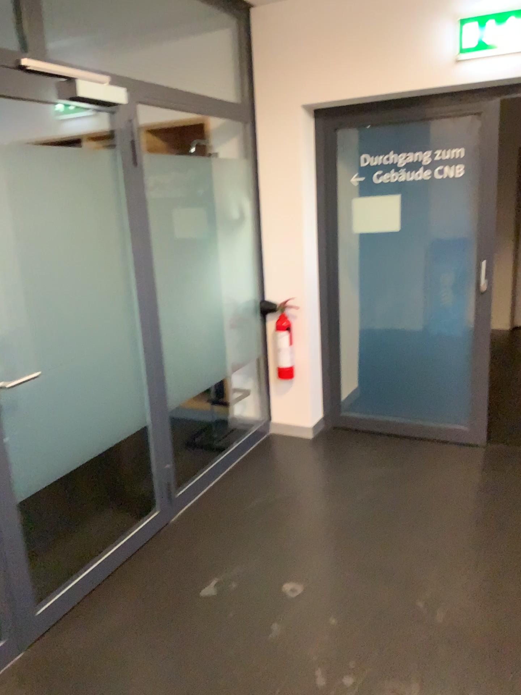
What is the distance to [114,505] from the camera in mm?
3148

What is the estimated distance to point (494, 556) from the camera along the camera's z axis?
249 cm

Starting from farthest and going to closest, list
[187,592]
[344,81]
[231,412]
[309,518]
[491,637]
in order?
[231,412] > [344,81] > [309,518] > [187,592] > [491,637]

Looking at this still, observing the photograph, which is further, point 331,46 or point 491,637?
point 331,46

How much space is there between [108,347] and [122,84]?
1099mm

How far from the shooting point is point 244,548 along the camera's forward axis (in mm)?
2656

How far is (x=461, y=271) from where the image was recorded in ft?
11.2

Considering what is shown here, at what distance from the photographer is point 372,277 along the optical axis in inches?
144

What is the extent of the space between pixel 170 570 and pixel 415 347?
2023mm

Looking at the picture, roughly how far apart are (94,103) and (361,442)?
8.25 feet

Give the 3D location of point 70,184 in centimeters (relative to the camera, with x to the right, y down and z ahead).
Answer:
(-72, -59, 222)

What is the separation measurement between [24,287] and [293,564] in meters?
1.57

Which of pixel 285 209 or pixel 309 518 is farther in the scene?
pixel 285 209

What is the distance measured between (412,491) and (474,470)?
0.43 m

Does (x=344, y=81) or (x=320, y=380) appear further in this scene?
(x=320, y=380)

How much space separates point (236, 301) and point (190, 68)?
146 centimetres

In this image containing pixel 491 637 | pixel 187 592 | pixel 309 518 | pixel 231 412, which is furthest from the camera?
pixel 231 412

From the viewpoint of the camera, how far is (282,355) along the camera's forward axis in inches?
149

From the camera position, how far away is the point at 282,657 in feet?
6.59

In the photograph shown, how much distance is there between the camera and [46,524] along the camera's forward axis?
295 centimetres

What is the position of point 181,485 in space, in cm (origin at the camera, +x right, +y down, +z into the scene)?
(-42, 80, 320)

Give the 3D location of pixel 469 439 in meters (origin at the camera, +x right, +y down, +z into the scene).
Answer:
(1.27, 0.60, 3.53)

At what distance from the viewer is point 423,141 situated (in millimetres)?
3328
